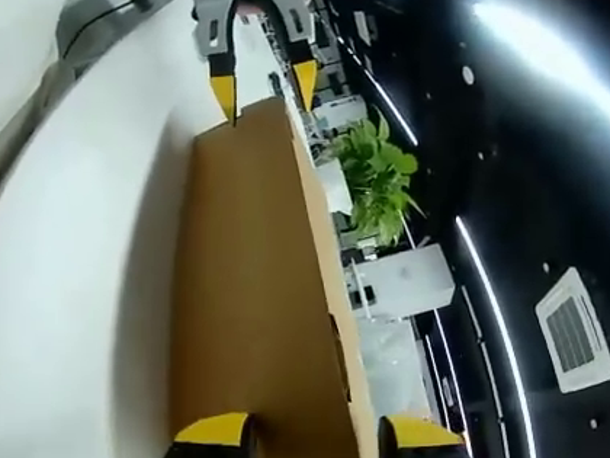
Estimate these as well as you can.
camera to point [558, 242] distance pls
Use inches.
79.2 inches
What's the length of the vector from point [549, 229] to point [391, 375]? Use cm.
222.7 centimeters
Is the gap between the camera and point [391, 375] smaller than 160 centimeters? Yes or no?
yes
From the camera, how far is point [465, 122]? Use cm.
316.9 centimeters
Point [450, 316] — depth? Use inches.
190.1 inches
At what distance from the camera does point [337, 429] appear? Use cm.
9.9 centimeters
